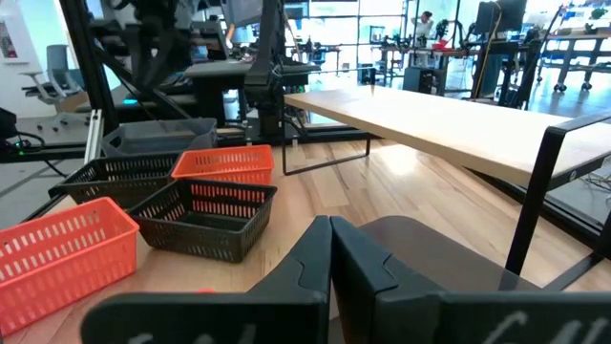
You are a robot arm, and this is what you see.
[INFO] fingertip-to-orange basket at column 41, row 280 lateral offset: Left 24.5 cm.
[INFO] the orange basket at column 41, row 280 distance along gripper axis: 12.6 cm.
